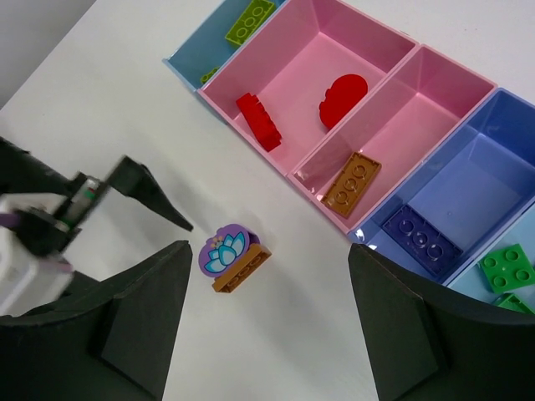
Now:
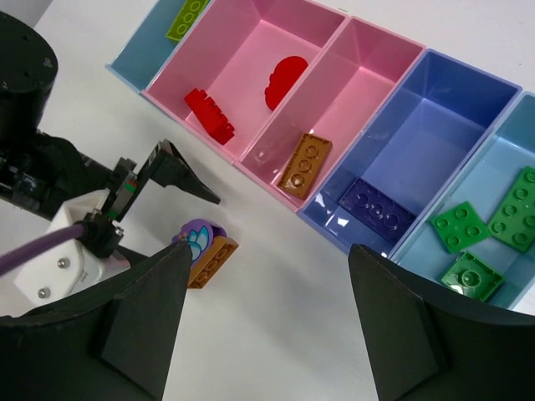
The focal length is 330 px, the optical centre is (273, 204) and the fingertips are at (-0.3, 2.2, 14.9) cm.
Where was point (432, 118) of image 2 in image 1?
[487, 154]
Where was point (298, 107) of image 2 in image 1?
[355, 127]
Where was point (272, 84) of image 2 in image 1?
[328, 100]
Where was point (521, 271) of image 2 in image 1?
out of view
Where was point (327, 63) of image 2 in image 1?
[389, 88]
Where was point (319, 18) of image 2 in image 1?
[385, 41]
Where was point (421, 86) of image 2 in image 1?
[481, 122]
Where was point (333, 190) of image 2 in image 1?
[379, 214]
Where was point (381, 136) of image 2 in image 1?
[436, 167]
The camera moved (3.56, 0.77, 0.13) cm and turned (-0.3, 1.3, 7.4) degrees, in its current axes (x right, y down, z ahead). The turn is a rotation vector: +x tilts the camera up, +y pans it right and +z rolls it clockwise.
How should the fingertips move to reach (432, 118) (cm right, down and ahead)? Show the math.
Match in image 1: (487, 154)
Lens distortion: small
Corrected for the turn = (487, 154) rotated by (0.3, -1.3, -7.4) degrees = (469, 127)
Shift in x = 469 - 432 = 37 px
Pixels from centre = 469 - 273 = 196 px
Depth = (focal length * move right - pixels from centre * move ahead) / shift = (330 * 3.56 - 196 * 0.13) / 37 = (1174.8 - 25.48) / 37 = 1149.32 / 37 = 31.1 cm
Right of the camera ~ 15.1 cm
Down from the camera ~ -8.2 cm
Offset = (right, down, depth) - fingertips = (15.1, -8.2, 31.1) - (-0.3, 2.2, 14.9) = (15.4, -10.4, 16.2) cm
Between the fingers? no
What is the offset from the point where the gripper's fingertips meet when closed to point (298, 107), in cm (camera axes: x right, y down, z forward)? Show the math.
Match in image 1: (355, 127)
Lens distortion: small
Corrected for the turn = (355, 127) rotated by (0.3, -1.3, -7.4) degrees = (337, 116)
Shift in x = 337 - 298 = 39 px
Pixels from centre = 337 - 273 = 64 px
Depth = (focal length * move right - pixels from centre * move ahead) / shift = (330 * 3.56 - 64 * 0.13) / 39 = (1174.8 - 8.32) / 39 = 1166.48 / 39 = 29.9 cm
Right of the camera = (x - centre x) * depth / focal length = (298 - 273) * 29.9 / 330 = 2.3 cm
Down from the camera = (y - centre y) * depth / focal length = (107 - 204) * 29.9 / 330 = -8.8 cm
Offset = (right, down, depth) - fingertips = (2.3, -8.8, 29.9) - (-0.3, 2.2, 14.9) = (2.6, -11.0, 15.0) cm
Between the fingers? no
